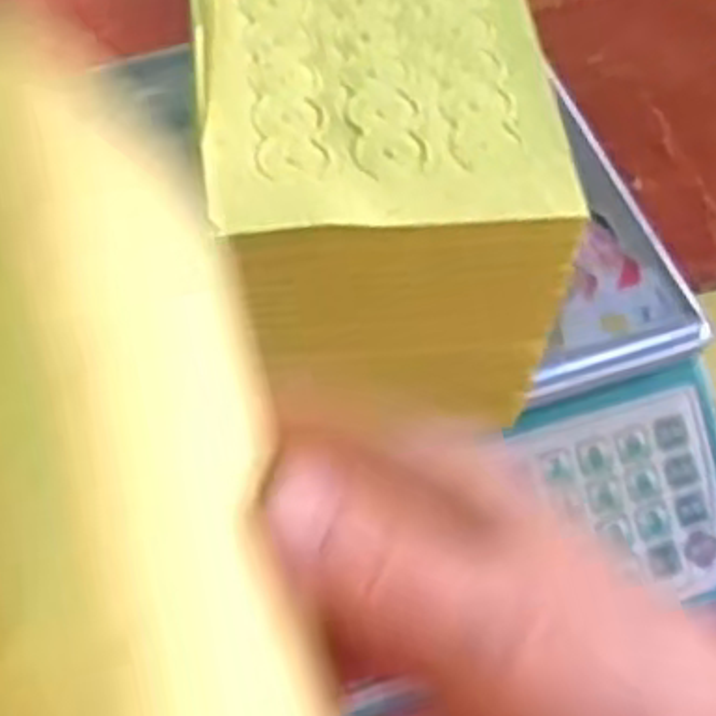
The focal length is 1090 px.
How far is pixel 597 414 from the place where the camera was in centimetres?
47.5

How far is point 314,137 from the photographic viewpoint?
0.35 meters

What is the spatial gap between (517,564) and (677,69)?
52.2cm

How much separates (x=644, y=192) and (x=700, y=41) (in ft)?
0.40

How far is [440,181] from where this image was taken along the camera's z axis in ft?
1.13

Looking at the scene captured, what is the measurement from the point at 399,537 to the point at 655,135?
0.49m

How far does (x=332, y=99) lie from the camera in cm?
36.2

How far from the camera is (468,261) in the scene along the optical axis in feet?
1.15

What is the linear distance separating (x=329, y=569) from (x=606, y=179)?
1.123ft

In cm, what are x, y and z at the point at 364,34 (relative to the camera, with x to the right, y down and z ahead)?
(0.2, -11.3, 37.6)

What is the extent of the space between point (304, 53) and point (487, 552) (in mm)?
206

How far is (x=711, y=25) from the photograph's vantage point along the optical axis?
27.35 inches

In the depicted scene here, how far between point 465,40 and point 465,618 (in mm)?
227

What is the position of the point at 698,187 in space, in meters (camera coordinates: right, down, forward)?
(0.191, -0.098, 0.636)

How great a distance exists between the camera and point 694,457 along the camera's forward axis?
19.17 inches

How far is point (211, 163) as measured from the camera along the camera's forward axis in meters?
0.34

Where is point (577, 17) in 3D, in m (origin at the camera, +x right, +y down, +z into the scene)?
(0.136, -0.214, 0.693)

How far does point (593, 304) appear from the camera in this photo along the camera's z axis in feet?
1.56
